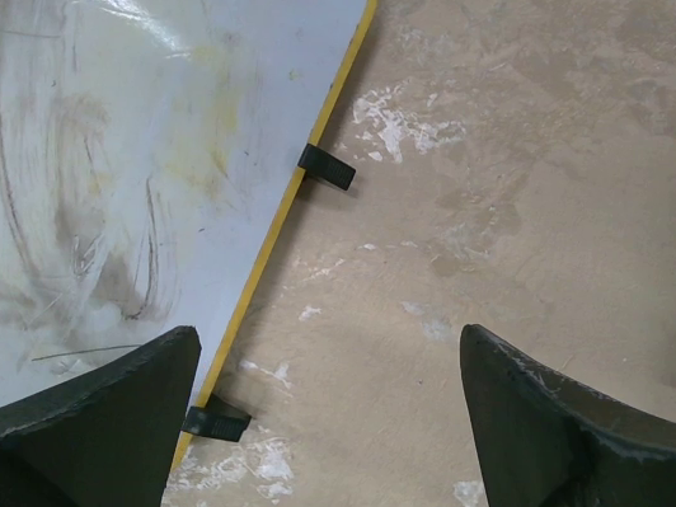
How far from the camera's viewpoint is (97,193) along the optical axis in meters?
0.23

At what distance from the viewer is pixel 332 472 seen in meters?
0.28

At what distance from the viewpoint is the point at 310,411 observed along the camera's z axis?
282 mm

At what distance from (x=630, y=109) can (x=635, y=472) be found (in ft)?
0.89

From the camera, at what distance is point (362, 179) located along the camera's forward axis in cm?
28.7

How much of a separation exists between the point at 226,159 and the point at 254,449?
0.537 feet

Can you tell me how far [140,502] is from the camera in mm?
108

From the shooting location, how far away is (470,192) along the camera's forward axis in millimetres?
279

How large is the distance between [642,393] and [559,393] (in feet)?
0.71

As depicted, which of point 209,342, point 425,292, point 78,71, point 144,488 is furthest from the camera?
point 425,292

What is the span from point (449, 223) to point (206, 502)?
8.40 inches

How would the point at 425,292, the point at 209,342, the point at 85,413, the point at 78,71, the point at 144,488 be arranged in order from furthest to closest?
the point at 425,292 > the point at 209,342 > the point at 78,71 > the point at 144,488 > the point at 85,413

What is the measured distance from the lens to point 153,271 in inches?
9.52

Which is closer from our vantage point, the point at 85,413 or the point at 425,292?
the point at 85,413

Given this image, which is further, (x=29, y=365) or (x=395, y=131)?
(x=395, y=131)

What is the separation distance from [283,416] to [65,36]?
217mm

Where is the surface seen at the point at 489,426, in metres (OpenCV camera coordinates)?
(0.036, 0.041, 0.116)

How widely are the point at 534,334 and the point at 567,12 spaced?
0.19m

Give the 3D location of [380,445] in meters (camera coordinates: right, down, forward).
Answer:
(0.024, 0.108, 0.276)

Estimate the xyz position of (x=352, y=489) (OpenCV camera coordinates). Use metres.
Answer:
(0.008, 0.133, 0.277)

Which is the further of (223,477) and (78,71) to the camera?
(223,477)

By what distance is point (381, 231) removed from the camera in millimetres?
284

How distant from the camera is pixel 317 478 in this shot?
11.01 inches
